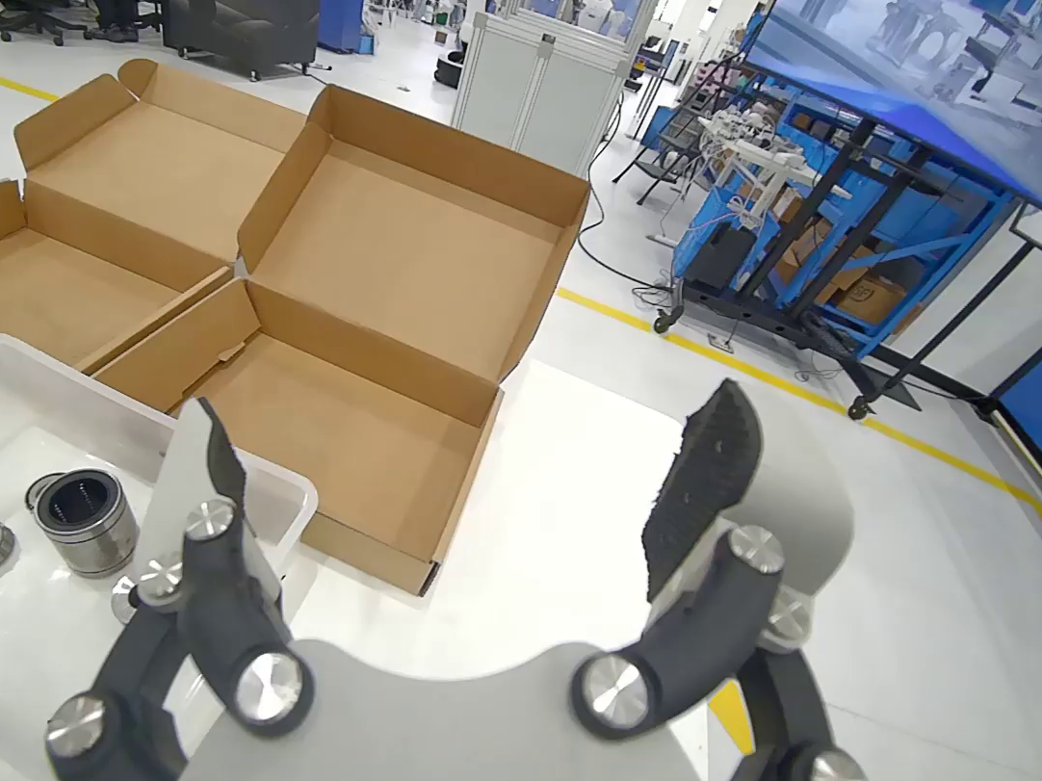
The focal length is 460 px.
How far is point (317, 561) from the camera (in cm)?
37.9
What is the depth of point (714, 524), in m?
0.080
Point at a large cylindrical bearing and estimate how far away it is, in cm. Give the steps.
Location: (82, 510)
Endpoints: (56, 547), (124, 496)
Size in pixels = √((124 - 56)² + (547 - 496)²) = 85 px
Physical size ≈ 5.4 cm
Distance = focal length · physical size / size in pixels = 460 · 5.4 / 85 = 29.2 cm
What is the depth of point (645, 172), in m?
3.835
